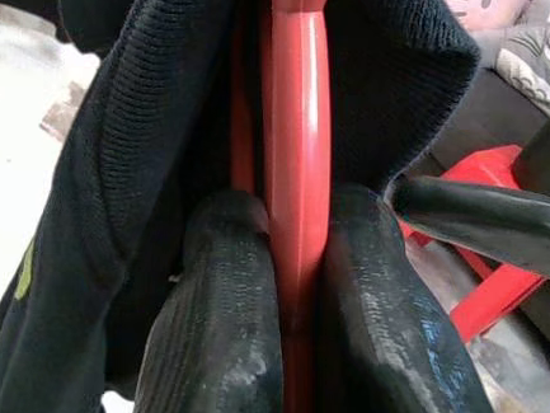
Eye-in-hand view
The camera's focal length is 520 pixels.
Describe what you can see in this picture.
A glossy red bar runs down the middle between two worn black finger-like pieces, with dark ribbed-knit fabric around it and more red parts and grey upholstery on the right.
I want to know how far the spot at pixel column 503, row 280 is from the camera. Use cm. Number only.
105
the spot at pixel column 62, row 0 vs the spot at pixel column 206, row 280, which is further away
spot at pixel column 62, row 0
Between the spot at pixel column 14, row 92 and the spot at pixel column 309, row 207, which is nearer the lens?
spot at pixel column 309, row 207
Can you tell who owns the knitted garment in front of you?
No, I can't tell its owner.
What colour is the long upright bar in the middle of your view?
Red.
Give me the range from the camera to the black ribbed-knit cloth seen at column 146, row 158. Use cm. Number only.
9
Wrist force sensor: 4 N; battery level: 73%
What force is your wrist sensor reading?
4 N.
